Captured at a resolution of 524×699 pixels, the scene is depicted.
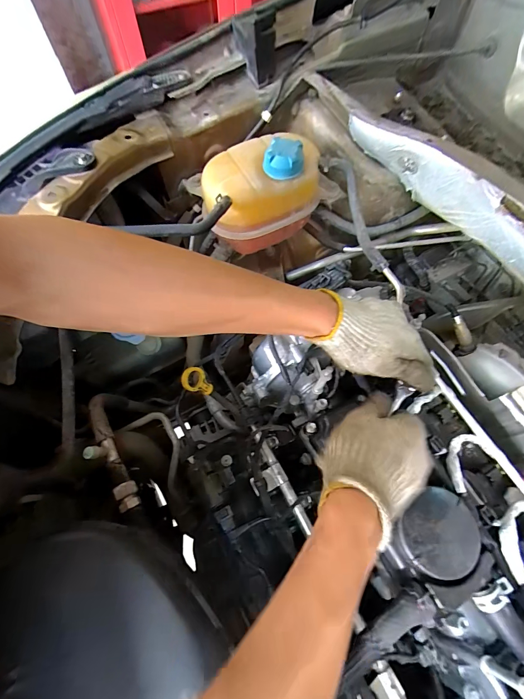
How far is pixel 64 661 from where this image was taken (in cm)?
25.2

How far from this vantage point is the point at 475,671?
0.324 metres

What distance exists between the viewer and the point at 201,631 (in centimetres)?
27.8

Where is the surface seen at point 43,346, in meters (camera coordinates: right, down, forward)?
(-0.276, -0.004, 0.408)

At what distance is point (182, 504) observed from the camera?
49.2 cm

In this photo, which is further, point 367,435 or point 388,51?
point 388,51

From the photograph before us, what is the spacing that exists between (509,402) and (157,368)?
54.3 centimetres

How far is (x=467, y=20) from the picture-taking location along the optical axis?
1.651ft

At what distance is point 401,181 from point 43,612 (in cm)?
61.4

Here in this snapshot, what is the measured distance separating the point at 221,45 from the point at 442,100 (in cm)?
38.6

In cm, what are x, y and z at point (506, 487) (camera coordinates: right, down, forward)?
(28.2, 15.9, 37.2)

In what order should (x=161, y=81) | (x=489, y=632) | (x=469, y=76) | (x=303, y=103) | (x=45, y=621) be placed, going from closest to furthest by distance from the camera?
1. (x=45, y=621)
2. (x=489, y=632)
3. (x=161, y=81)
4. (x=303, y=103)
5. (x=469, y=76)

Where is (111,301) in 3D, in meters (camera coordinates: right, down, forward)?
(-0.105, -0.034, 0.226)

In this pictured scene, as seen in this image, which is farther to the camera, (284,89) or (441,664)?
(284,89)

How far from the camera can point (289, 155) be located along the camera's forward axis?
38.6 centimetres

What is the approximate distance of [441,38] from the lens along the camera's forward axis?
516 mm

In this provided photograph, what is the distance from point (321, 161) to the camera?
0.415 meters

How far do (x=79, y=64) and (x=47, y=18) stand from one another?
0.466 feet

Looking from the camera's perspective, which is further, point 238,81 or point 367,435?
point 238,81

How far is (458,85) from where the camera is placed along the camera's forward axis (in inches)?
22.21

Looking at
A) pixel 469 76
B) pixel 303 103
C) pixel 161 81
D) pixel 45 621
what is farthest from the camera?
pixel 469 76

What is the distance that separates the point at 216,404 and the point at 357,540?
0.317 metres

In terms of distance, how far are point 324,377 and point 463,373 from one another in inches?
8.30
